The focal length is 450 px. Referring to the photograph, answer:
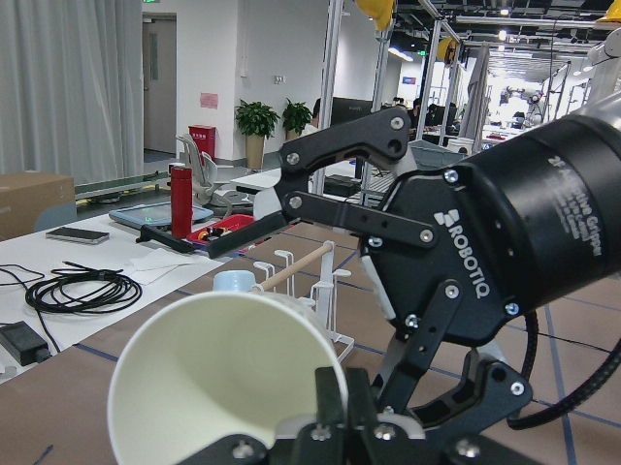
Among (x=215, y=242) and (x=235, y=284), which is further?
(x=235, y=284)

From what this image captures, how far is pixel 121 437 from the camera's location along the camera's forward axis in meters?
0.161

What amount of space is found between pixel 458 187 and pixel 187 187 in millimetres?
1278

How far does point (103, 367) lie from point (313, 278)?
0.490m

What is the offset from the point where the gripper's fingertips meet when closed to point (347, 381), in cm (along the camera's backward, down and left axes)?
(1.2, -0.9, 0.1)

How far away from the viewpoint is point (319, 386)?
143 mm

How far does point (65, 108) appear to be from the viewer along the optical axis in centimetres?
375.0

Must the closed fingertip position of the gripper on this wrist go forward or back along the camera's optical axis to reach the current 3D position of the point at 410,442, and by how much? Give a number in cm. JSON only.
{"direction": "back", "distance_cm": 5.0}

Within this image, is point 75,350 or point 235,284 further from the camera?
point 75,350

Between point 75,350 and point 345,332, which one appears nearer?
point 75,350

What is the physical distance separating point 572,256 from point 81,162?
4406 millimetres

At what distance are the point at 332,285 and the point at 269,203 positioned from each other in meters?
0.562

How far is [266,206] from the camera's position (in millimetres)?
199

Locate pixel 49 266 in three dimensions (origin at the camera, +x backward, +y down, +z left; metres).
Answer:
(-1.127, 0.082, 0.659)

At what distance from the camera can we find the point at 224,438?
108mm

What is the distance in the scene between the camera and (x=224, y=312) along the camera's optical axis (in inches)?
7.68

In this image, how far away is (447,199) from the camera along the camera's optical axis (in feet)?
0.629

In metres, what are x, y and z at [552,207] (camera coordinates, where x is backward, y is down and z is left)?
(-0.174, -0.010, -0.093)

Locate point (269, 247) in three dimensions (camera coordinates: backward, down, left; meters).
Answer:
(-1.206, 0.035, 0.117)

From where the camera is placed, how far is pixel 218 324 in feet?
0.648

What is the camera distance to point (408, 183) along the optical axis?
0.194 meters

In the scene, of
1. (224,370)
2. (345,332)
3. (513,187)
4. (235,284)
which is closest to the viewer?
(513,187)

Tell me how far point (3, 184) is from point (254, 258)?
7.895 ft

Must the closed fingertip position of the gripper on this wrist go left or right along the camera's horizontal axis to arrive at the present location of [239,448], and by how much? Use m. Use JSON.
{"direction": "left", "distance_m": 0.030}

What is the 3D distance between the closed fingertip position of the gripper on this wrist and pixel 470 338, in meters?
0.065

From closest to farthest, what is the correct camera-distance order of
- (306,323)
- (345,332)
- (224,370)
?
(306,323) < (224,370) < (345,332)

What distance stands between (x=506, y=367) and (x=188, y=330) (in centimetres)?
13.4
